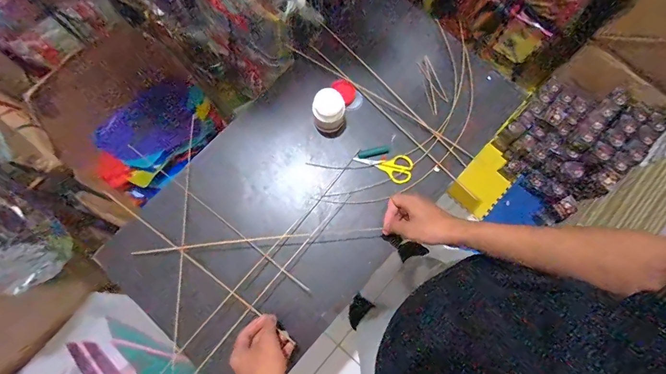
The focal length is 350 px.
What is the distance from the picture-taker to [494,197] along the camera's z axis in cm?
144.5

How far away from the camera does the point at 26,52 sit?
115.1cm

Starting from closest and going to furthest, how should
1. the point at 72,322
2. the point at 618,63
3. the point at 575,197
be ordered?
the point at 72,322, the point at 618,63, the point at 575,197

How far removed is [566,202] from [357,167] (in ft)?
3.259

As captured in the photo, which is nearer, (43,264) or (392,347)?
(392,347)

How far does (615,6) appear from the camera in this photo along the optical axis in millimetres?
1007

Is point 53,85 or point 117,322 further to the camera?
point 53,85

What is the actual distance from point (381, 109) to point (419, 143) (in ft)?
0.330

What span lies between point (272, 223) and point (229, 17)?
548 mm

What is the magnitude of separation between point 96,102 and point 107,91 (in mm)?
54

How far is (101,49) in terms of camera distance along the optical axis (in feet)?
4.202

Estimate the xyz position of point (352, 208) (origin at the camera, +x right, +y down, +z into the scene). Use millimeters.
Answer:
(38, 41, 667)

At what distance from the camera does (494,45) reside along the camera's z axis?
4.195 ft

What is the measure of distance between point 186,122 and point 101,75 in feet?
1.103

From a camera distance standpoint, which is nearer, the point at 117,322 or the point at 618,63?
the point at 117,322

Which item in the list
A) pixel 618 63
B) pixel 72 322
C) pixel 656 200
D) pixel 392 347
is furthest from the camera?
pixel 618 63

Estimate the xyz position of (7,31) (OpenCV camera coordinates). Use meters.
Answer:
(-1.013, -0.484, 1.102)

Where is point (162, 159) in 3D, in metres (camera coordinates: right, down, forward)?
(-0.618, -0.098, 1.284)

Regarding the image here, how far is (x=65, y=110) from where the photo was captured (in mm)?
1196

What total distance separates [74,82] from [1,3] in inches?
10.67

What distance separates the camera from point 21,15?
1113mm

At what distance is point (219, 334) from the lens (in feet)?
2.033

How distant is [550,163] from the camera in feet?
4.224
